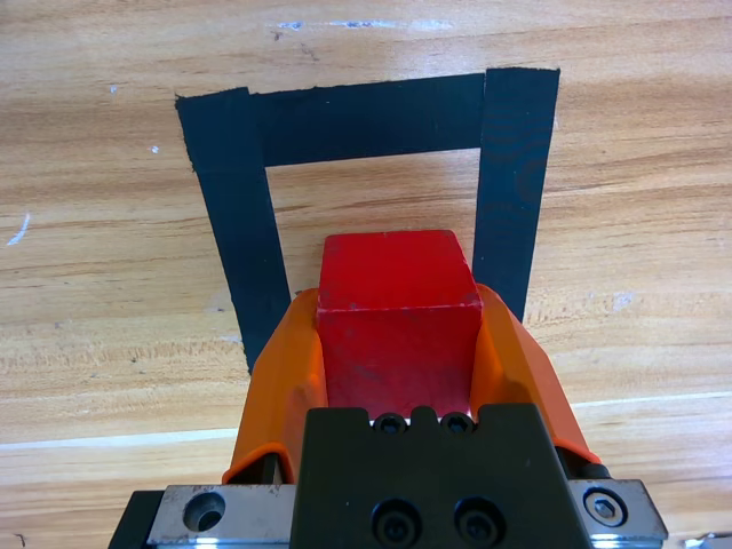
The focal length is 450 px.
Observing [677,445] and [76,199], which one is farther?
[677,445]

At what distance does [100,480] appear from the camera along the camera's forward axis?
0.669ft

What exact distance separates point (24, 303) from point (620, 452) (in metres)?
0.251

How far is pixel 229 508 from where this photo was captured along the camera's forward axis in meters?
0.074

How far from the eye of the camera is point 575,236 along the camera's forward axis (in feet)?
0.476

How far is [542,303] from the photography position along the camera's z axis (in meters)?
0.159

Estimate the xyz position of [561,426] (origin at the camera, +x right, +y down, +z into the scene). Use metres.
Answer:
(0.038, 0.029, 0.087)

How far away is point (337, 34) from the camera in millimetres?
112

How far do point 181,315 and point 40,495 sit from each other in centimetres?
13.5

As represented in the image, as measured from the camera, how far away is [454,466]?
0.069m

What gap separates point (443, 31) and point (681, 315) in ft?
0.436

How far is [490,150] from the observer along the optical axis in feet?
0.424

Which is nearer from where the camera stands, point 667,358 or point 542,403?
point 542,403

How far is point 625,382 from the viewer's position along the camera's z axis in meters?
0.181

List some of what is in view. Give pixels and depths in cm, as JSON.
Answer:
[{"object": "tape rectangle", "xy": [235, 206], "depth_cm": 13.6}, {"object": "red cube", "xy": [394, 313], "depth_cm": 10.6}]

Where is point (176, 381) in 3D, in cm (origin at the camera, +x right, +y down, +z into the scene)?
(-7.3, 4.0, 17.3)

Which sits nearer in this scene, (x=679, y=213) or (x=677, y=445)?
(x=679, y=213)

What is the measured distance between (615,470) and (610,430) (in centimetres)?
3.1
